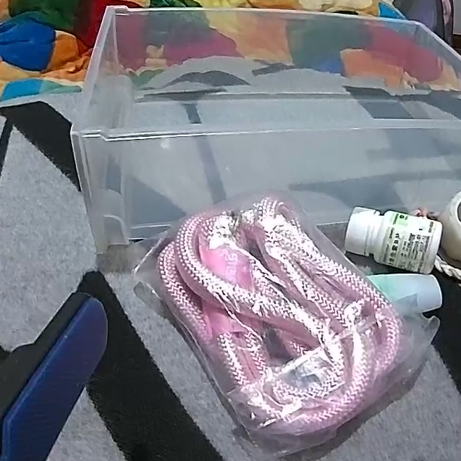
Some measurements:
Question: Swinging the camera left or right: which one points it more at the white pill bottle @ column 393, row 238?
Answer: Right.

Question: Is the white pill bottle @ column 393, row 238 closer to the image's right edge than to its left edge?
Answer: Yes.

